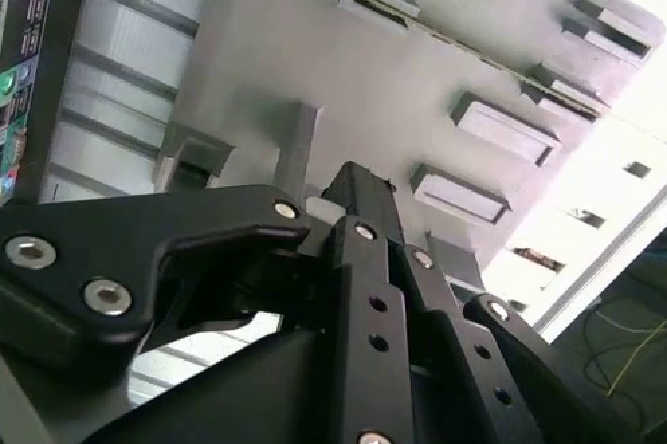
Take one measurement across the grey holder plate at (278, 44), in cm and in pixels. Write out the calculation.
True size: about 20.2 cm
Opposite edges: (206, 8), (588, 121)
Size in pixels = sqrt((588 - 206)^2 + (121 - 8)^2) = 398 px
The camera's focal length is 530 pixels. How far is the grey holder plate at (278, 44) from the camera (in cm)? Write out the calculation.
Distance from the camera = focal length * true size / size in pixels = 530 * 20.2 / 398 = 26.9 cm
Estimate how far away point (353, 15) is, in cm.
26.7
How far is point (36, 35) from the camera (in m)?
0.261
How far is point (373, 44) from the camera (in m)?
0.274
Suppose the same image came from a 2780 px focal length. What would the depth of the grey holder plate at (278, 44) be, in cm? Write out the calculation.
Distance from the camera = focal length * true size / size in pixels = 2780 * 20.2 / 398 = 141.1 cm
